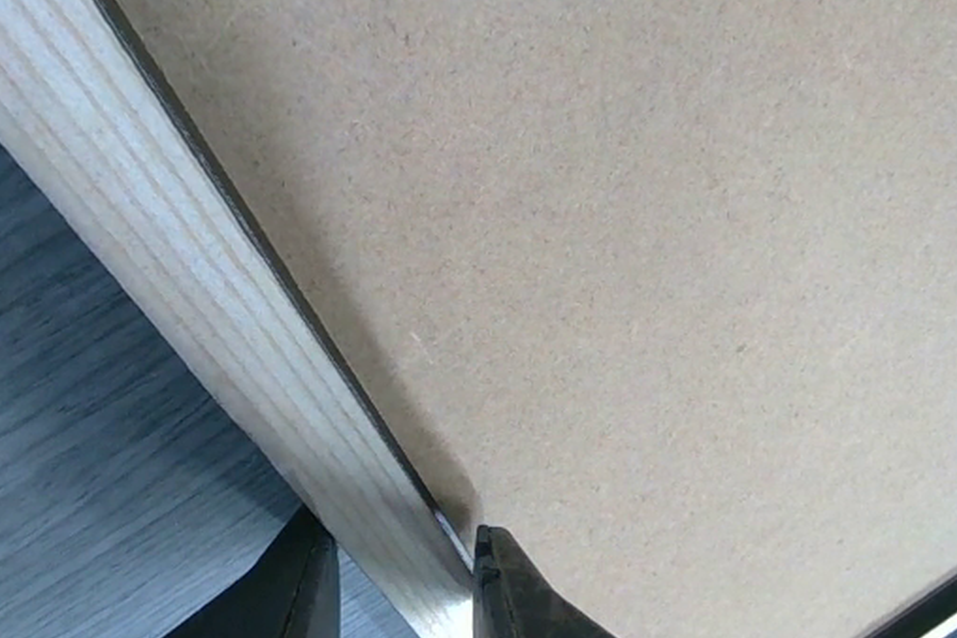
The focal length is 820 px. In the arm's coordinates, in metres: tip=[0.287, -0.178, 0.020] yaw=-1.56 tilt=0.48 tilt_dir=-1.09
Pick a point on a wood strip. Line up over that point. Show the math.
Wood strip: pixel (29, 44)
Where the gripper would land: (413, 536)
Error right in the picture ≈ -0.042 m
Error up in the picture ≈ 0.087 m
Picture right, in the arm's axes = (cos(yaw), sin(yaw)) = (cos(-1.56), sin(-1.56)) = (0.011, -1.000)
Picture up, in the arm's axes = (-sin(yaw), cos(yaw)) = (1.000, 0.011)
Move = error right × picture right + error up × picture up = -0.042 × (0.011, -1.000) + 0.087 × (1.000, 0.011) = (0.087, 0.043) m
Target = tip + move = (0.287, -0.178) + (0.087, 0.043) = (0.374, -0.135) m
Distance to move = √(0.087² + 0.043²) = 0.097 m
Lined up to begin with (within 0.02 m)? 0.097 ≥ 0.02, so no
